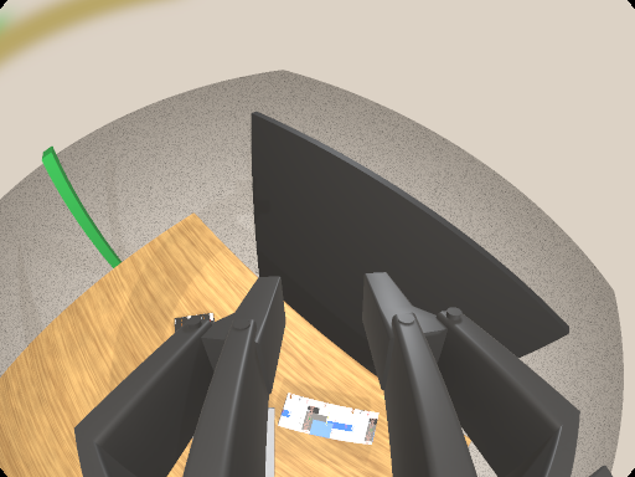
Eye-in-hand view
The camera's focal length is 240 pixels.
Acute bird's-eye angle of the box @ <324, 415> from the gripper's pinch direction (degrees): 16
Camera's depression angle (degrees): 51
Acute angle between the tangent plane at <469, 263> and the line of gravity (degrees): 0
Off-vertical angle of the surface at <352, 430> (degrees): 90
